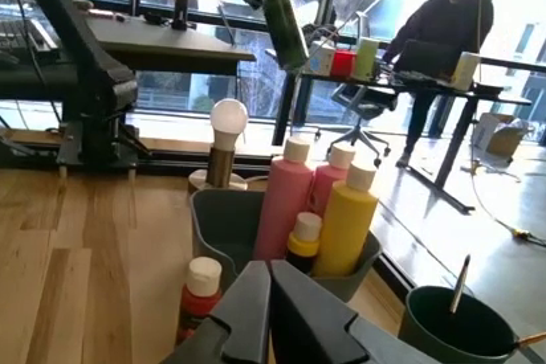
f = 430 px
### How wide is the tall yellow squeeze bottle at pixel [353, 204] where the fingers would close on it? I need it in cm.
The estimated width of the tall yellow squeeze bottle at pixel [353, 204] is 4.7 centimetres.

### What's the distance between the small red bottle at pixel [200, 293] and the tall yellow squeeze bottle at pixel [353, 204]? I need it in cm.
The vector from the small red bottle at pixel [200, 293] to the tall yellow squeeze bottle at pixel [353, 204] has a length of 18.3 centimetres.

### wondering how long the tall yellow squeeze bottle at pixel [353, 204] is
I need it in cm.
The physical length of the tall yellow squeeze bottle at pixel [353, 204] comes to roughly 12.7 centimetres.

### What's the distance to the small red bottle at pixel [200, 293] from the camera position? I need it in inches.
The range from the camera to the small red bottle at pixel [200, 293] is 13.9 inches.

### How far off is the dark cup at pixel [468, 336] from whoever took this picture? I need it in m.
The range from the camera to the dark cup at pixel [468, 336] is 0.357 metres.

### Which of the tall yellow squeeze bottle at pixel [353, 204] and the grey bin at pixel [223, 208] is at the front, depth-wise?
Of the tall yellow squeeze bottle at pixel [353, 204] and the grey bin at pixel [223, 208], the one in front from the camera's view is the tall yellow squeeze bottle.

